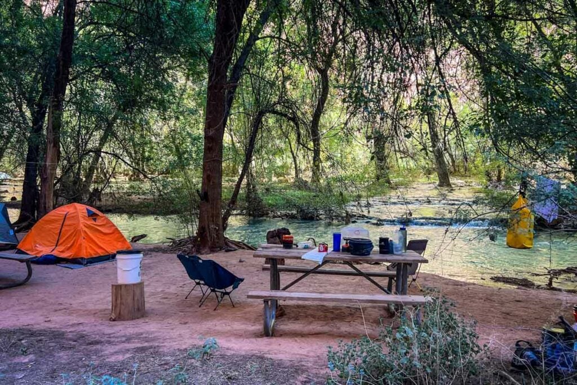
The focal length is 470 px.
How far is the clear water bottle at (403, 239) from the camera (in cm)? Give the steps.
Edge pixels: (402, 226), (403, 252)
Physical size ≈ 27.7 cm
Size in the image = sqrt((403 - 402)^2 + (252 - 226)^2) = 26 px
Depth = focal length * physical size / size in the image = 470 * 27.7 / 26 = 500.7 cm
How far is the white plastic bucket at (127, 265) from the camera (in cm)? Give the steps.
Edge pixels: (129, 250), (129, 284)
Physical size ≈ 37.6 cm
Size in the image = 284 - 250 = 34 px
Depth = focal length * physical size / size in the image = 470 * 37.6 / 34 = 519.8 cm
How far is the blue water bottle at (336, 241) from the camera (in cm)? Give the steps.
Edge pixels: (336, 232), (336, 251)
Physical size ≈ 20.8 cm
Size in the image = 251 - 232 = 19 px
Depth = focal length * physical size / size in the image = 470 * 20.8 / 19 = 514.5 cm
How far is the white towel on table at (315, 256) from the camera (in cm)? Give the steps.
Edge pixels: (301, 255), (322, 261)
Physical size ≈ 21.5 cm
Size in the image = sqrt((322 - 301)^2 + (261 - 255)^2) = 22 px
Depth = focal length * physical size / size in the image = 470 * 21.5 / 22 = 459.3 cm
